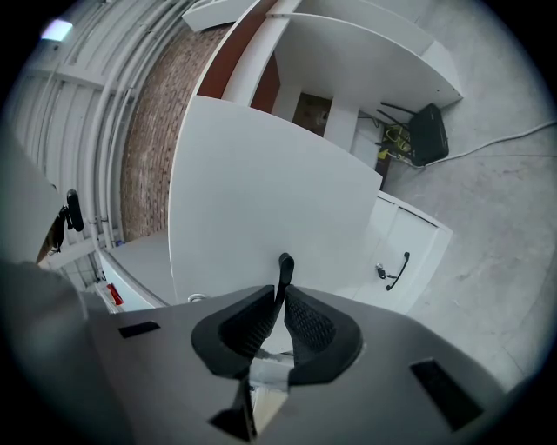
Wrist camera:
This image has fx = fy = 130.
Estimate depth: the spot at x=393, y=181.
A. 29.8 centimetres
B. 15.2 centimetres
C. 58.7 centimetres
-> C. 58.7 centimetres
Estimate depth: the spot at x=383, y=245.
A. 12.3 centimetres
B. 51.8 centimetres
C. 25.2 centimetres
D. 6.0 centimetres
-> C. 25.2 centimetres
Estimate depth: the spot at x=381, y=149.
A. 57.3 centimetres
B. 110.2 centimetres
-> A. 57.3 centimetres
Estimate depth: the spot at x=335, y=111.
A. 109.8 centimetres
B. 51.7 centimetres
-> B. 51.7 centimetres
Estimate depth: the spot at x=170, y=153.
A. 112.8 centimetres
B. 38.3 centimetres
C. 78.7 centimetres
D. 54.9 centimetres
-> C. 78.7 centimetres
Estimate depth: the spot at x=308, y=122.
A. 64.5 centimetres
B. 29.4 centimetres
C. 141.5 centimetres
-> A. 64.5 centimetres
